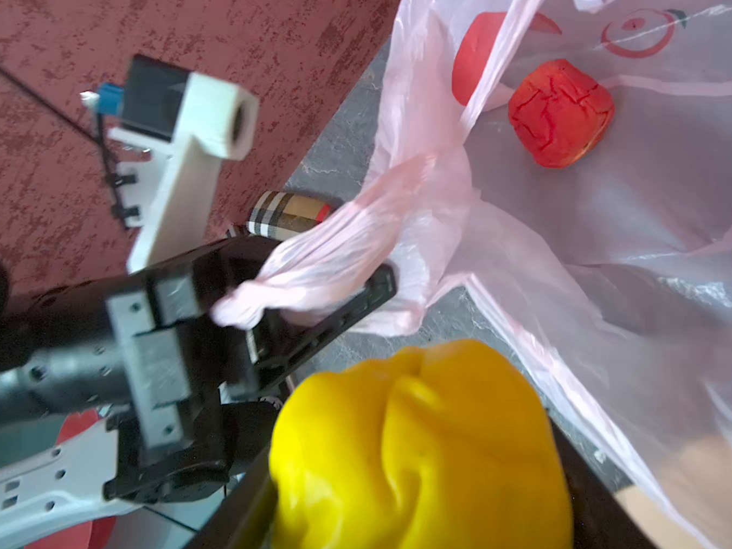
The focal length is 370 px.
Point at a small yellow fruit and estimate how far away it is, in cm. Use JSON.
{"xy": [422, 453], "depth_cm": 7.0}
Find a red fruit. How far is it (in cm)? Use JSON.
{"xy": [560, 113], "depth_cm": 26.2}
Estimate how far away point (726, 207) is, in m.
0.240
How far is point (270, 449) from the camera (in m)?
0.081
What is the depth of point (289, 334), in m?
0.179
